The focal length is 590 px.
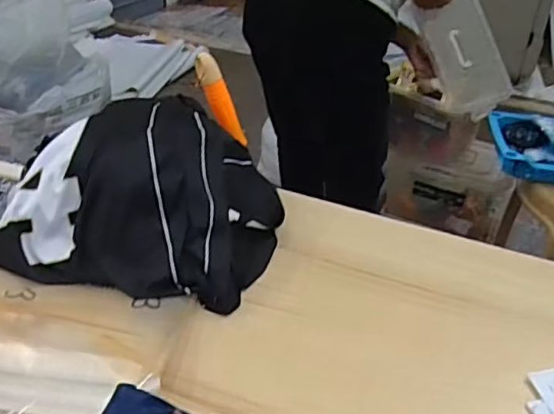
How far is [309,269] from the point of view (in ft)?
2.178

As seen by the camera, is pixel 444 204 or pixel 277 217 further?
pixel 444 204

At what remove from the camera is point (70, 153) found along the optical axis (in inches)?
24.45

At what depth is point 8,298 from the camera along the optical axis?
0.581 meters

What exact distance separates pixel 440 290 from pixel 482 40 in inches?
42.85

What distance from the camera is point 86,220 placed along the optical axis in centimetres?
60.6

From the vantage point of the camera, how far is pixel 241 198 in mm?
651

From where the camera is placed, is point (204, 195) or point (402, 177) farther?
point (402, 177)

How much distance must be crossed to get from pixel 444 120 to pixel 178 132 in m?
1.058

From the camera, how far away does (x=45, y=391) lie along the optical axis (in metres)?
0.531

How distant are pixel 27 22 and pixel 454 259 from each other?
5.119 ft

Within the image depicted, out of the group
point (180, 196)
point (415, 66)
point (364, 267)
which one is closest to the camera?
point (180, 196)

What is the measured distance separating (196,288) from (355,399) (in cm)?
18.5

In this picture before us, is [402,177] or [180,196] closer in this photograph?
[180,196]

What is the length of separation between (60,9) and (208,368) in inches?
64.79

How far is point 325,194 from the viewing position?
1.397m

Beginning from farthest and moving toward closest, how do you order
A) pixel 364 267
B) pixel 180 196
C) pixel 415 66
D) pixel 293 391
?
pixel 415 66 > pixel 364 267 > pixel 180 196 > pixel 293 391

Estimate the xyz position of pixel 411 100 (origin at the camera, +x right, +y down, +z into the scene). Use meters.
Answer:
(0.357, -0.284, 1.580)

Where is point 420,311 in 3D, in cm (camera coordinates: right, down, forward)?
(15.0, 11.0, 62.8)

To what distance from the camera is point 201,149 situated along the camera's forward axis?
25.05 inches

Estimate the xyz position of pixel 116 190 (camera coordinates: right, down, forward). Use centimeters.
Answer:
(-16.4, -1.6, 60.5)

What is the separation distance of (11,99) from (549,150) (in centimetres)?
148.4

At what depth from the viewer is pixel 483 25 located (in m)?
1.544
